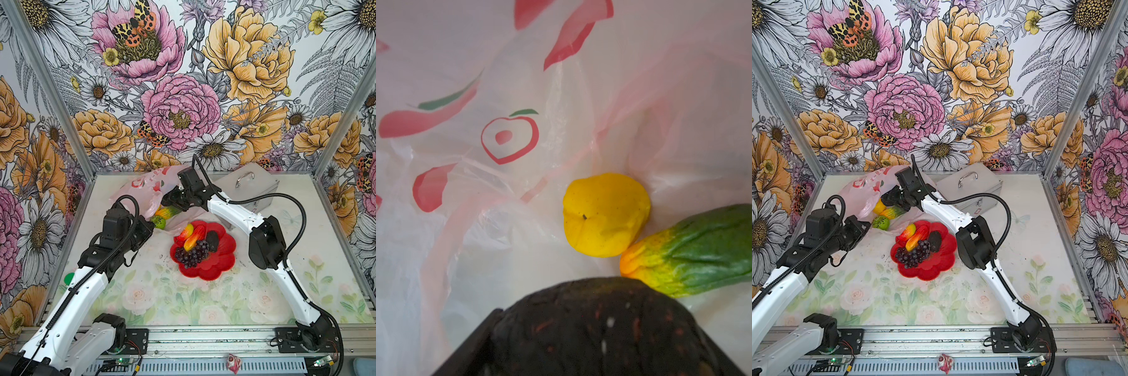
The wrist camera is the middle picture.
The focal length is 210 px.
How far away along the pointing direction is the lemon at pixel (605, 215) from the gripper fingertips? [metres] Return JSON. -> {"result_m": 0.087}
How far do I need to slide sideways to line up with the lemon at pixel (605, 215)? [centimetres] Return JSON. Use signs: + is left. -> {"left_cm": -1.3}
